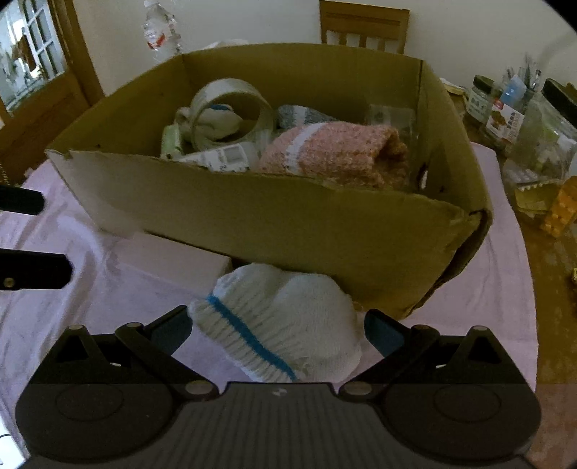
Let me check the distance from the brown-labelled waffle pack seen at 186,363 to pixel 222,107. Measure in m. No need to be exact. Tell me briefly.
I'd need a view that shows the brown-labelled waffle pack, and this one doesn't.
